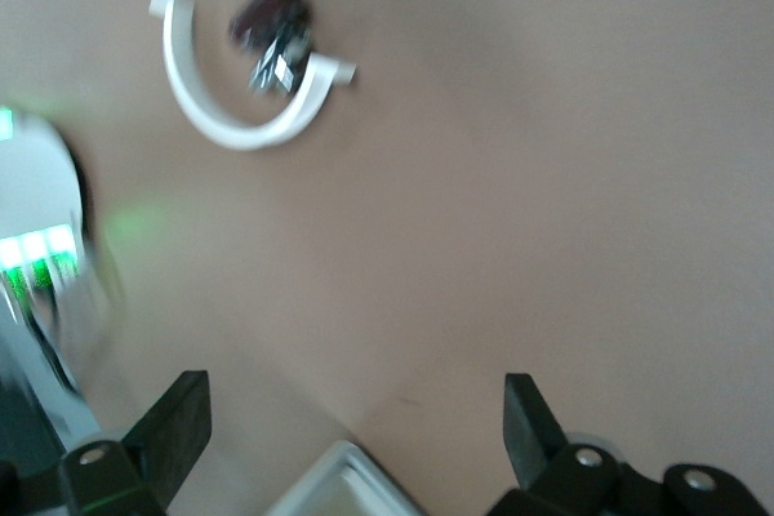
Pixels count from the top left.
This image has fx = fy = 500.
<question>What's the straight-line gap from fingertip to the white curved strip at pixel 325,71 in mm?</question>
<answer>approx 249 mm</answer>
